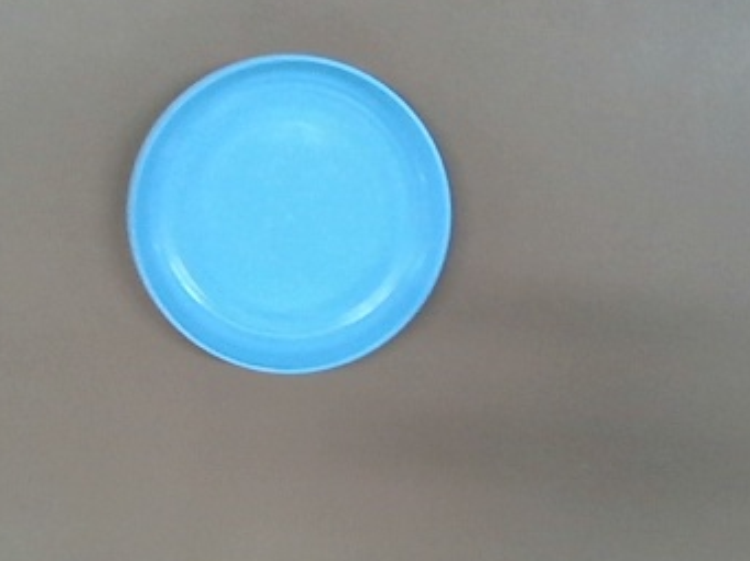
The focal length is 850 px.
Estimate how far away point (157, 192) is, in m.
0.527
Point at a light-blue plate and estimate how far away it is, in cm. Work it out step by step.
Pixel: (289, 188)
Edge pixels: (128, 214), (449, 214)
Span in pixels = 449 - 128 = 321 px
Actual span ~ 19.9 cm
Depth = focal length * actual span / span in pixels = 850 * 19.9 / 321 = 52.7 cm
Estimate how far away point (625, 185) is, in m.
0.547
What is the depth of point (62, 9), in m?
0.508
